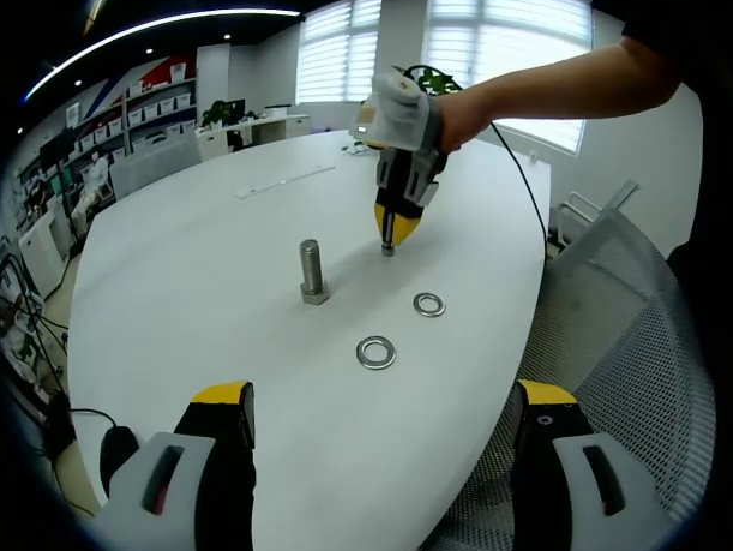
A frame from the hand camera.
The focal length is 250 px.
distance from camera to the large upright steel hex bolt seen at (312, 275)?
About 9.8 inches from the camera.

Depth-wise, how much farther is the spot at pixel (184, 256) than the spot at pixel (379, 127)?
By about 4.9 inches.

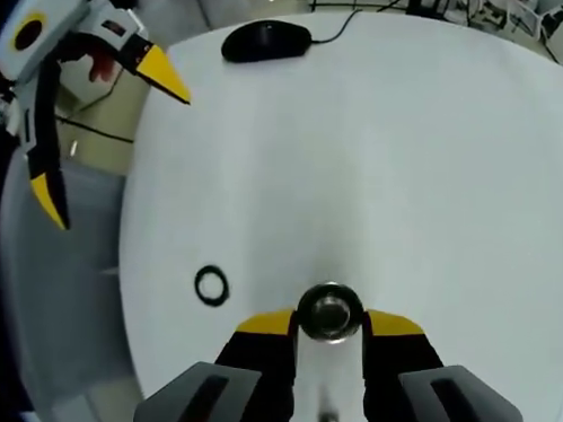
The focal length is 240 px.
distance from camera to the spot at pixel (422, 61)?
About 8.3 inches from the camera.

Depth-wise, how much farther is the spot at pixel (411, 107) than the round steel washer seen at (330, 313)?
By about 3.2 inches.

